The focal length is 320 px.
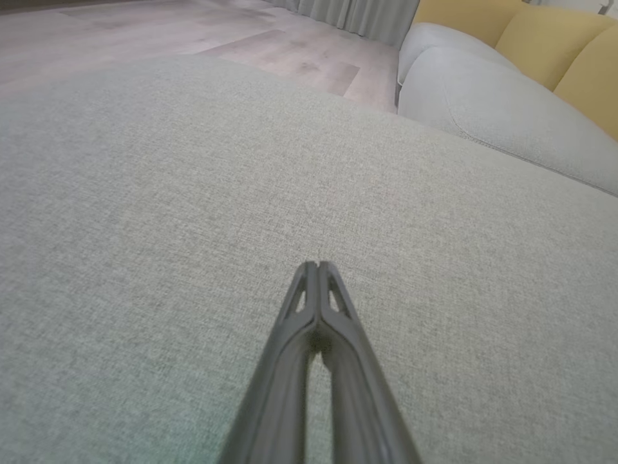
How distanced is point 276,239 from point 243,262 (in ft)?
0.081

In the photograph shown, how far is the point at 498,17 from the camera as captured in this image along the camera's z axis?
7.036 ft

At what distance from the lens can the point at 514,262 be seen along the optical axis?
0.202m

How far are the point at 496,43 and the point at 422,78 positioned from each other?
5.689 feet

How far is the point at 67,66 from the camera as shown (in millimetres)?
1094

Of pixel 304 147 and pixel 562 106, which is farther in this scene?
pixel 562 106

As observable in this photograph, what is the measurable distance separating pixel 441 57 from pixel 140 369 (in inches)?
52.61

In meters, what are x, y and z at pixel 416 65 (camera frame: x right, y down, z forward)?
(0.446, -0.689, 1.308)

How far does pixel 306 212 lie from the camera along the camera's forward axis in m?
0.197

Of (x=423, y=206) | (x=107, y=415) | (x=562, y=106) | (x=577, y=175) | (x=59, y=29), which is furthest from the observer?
(x=59, y=29)

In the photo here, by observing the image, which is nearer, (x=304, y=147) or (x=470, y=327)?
(x=470, y=327)

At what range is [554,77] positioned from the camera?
1.384 meters

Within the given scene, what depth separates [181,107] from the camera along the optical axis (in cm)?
26.6

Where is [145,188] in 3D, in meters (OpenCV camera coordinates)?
(-0.095, -0.025, 0.184)

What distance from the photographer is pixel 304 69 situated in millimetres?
1789

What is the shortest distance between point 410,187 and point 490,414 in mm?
161

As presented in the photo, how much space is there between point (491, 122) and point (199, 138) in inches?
22.66

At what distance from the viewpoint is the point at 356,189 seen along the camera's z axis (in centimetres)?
22.6

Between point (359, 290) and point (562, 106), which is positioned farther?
point (562, 106)

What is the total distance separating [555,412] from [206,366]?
15.8cm

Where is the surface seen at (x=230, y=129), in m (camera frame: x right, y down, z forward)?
(-0.062, -0.081, 0.253)

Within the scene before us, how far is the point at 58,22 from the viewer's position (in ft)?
4.566

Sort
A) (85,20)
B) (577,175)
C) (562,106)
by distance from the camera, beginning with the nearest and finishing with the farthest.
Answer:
(577,175)
(562,106)
(85,20)
